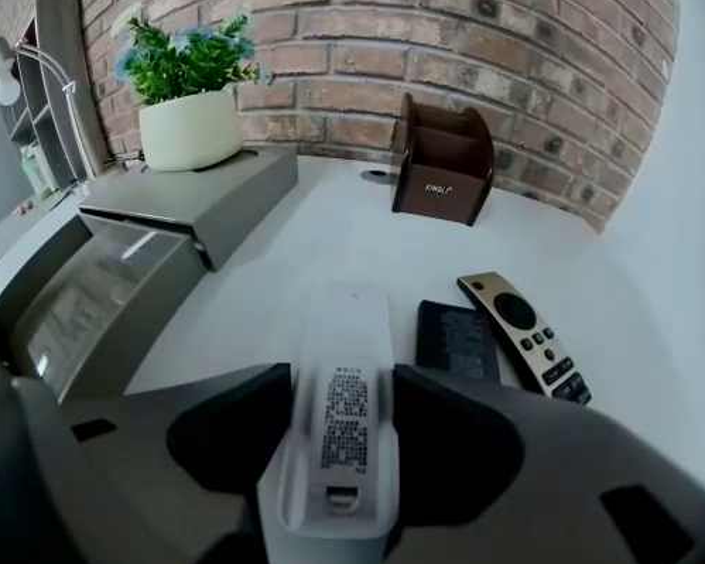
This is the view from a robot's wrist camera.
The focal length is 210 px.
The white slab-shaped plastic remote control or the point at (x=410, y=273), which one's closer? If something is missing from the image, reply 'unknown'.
the white slab-shaped plastic remote control
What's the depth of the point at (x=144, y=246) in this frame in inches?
4.6 inches
